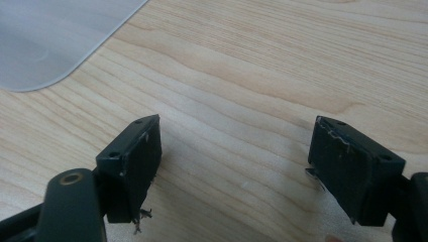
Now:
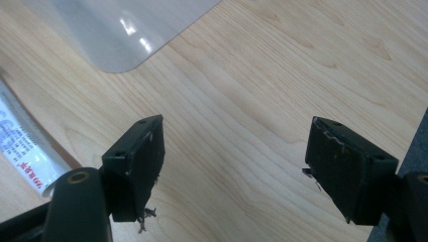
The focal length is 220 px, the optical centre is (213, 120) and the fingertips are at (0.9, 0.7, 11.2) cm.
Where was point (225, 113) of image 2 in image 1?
[217, 98]
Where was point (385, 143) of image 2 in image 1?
out of view
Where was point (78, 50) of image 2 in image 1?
out of view
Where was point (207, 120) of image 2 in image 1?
[189, 115]
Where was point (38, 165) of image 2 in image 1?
out of view
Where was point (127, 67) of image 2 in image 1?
[57, 77]
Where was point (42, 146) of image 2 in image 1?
out of view
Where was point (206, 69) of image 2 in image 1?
[172, 50]
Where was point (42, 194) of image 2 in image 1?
out of view
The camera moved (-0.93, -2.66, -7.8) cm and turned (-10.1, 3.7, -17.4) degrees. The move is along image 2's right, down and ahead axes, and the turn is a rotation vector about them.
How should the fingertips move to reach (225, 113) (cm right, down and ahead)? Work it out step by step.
In image 1: (217, 98)
Lens distortion: small
Corrected for the turn = (217, 98) rotated by (10.1, -3.7, 17.4) degrees = (215, 58)
Disparity in y = 58 - 113 = -55 px
Pixels from centre = 58 - 120 = -62 px
Depth = (focal length * move down - pixels from centre * move ahead) / disparity = (220 * (-2.66) - (-62) * (-7.8)) / (-55) = (-585.2 - 483.6) / (-55) = -1068.8 / (-55) = 19.4 cm
Right of the camera = (x - centre x) * depth / focal length = (225 - 213) * 19.4 / 220 = 1.1 cm
Down from the camera = (y - centre y) * depth / focal length = (113 - 120) * 19.4 / 220 = -0.6 cm
From the fingertips = (right, down, depth) - fingertips = (1.1, -0.6, 19.4) - (0.9, 0.7, 11.2) = (0.2, -1.3, 8.2) cm
Between the fingers? no
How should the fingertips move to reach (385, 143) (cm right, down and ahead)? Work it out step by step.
In image 1: out of view, so can't triangulate
Depth ~ 21.8 cm
Right of the camera ~ 17.2 cm
Down from the camera ~ 2.3 cm
From the fingertips = (right, down, depth) - fingertips = (17.2, 2.3, 21.8) - (0.9, 0.7, 11.2) = (16.3, 1.6, 10.6) cm
Between the fingers? no
